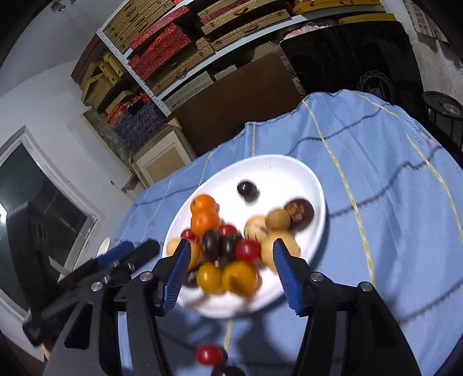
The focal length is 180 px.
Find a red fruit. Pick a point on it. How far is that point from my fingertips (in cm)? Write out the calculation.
Where the fingertips would meet: at (234, 246), depth ≈ 12.9 cm
Red fruit: at (246, 251), depth ≈ 17.4 cm
Ahead = object depth - fingertip depth = 17.4 - 12.9 = 4.5 cm
Right of the fingertips ≈ 1.3 cm
Down from the fingertips ≈ 1.8 cm
Straight-line distance = sqrt(ahead^2 + right^2 + down^2) = sqrt(4.5^2 + 1.3^2 + 1.8^2) = 5.0 cm
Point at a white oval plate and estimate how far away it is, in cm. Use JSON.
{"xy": [282, 178], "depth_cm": 26.2}
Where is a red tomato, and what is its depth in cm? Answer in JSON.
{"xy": [187, 234], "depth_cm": 27.0}
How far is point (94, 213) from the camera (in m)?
1.116
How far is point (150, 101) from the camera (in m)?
1.156
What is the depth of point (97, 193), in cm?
115.3
